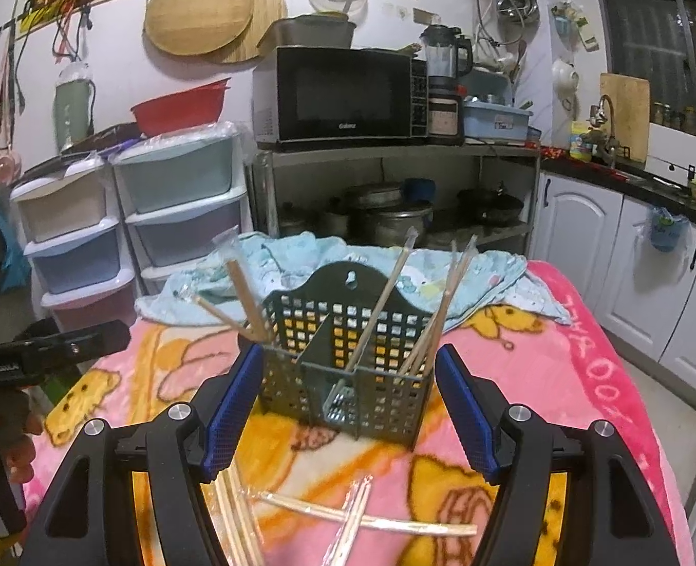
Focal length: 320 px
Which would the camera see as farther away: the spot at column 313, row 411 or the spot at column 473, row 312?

The spot at column 473, row 312

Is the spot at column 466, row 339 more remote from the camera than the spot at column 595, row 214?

No

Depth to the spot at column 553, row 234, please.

121cm

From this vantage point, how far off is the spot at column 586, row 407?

28cm

